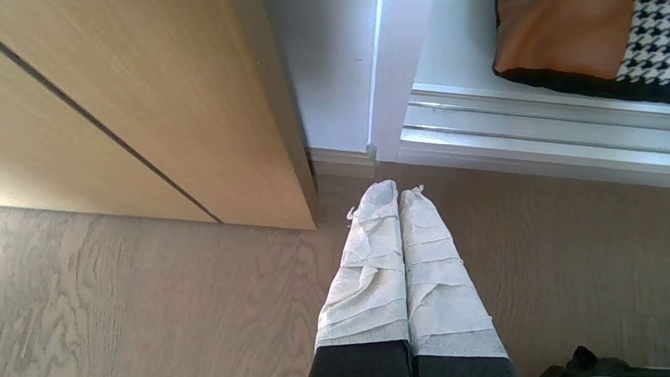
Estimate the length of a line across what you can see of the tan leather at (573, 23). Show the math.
Physical size ≈ 17.8 cm
Opposite edges: (500, 20), (629, 26)
Size in pixels = √((629 - 500)² + (26 - 20)²) = 129 px
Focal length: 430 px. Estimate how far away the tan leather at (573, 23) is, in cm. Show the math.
Distance = focal length · physical size / size in pixels = 430 · 17.8 / 129 = 59.3 cm
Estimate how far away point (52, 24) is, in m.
0.244
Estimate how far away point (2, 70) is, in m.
0.297
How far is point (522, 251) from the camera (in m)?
0.726
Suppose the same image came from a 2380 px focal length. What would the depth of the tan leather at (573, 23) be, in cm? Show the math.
Distance = focal length · physical size / size in pixels = 2380 · 17.8 / 129 = 328.4 cm
